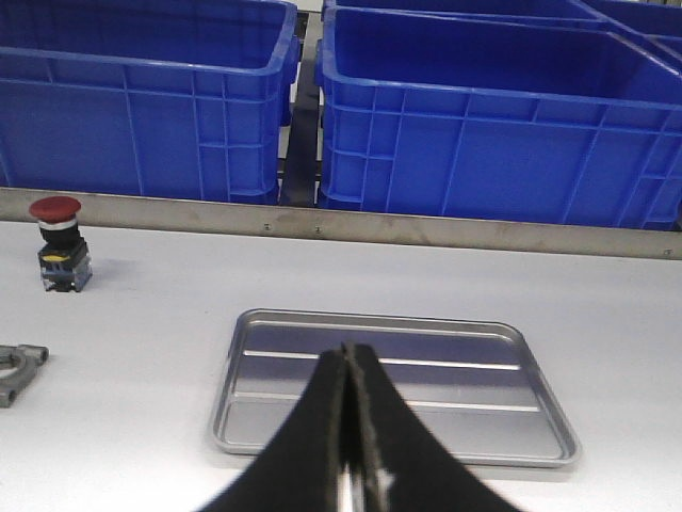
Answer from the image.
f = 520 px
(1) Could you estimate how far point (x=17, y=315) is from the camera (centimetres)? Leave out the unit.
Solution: 43.2
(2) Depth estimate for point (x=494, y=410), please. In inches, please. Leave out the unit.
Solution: 14.7
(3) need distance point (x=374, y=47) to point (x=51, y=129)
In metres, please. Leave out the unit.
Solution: 0.458
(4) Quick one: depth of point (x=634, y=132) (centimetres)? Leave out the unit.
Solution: 52.7
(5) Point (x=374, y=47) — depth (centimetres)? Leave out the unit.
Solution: 78.2
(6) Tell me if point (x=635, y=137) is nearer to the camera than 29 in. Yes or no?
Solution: yes
